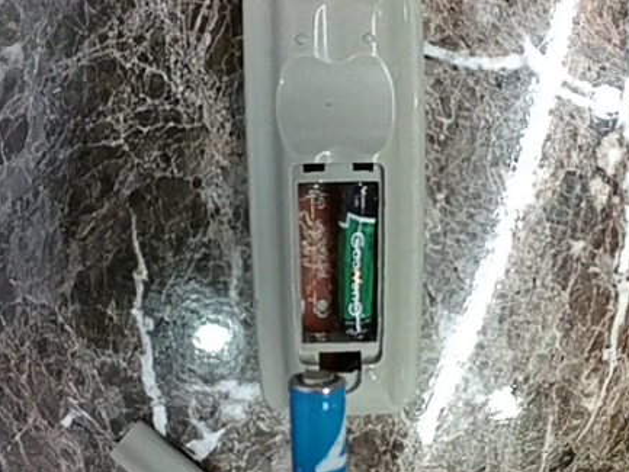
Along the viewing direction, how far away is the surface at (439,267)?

15.5 cm

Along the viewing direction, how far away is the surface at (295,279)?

13.5 cm

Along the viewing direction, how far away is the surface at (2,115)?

14.6 cm

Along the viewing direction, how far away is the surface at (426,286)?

15.6 cm

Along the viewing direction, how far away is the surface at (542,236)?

15.2 cm

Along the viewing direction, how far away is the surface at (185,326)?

16.0 cm

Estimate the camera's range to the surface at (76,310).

16.0 cm

